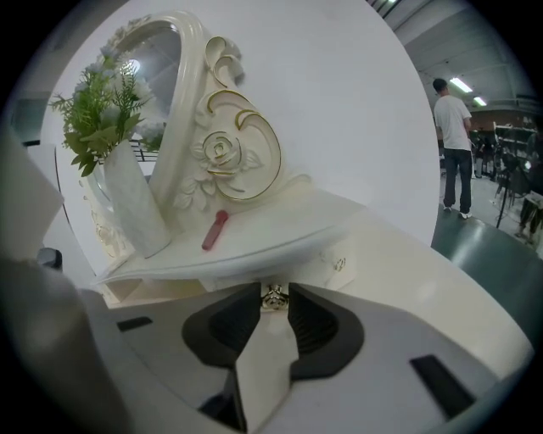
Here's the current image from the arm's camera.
how far away is the spot at (298, 242) from the camera in this shot -> 79 mm.
Kindly provide the distance between the red stick @ (215, 229) and the spot at (375, 140). -> 318 mm.
The red stick @ (215, 229) — depth? -> 143 mm.
How far away from the viewer does the spot at (299, 108) sit? -> 170 mm.
camera to the spot at (239, 180) distance pls -> 187 mm.
Find the real distance, not the image one, between the spot at (298, 242) and the spot at (209, 286). -> 123 mm.
From where this photo was taken, how far away is the spot at (375, 140)? -> 188 mm.
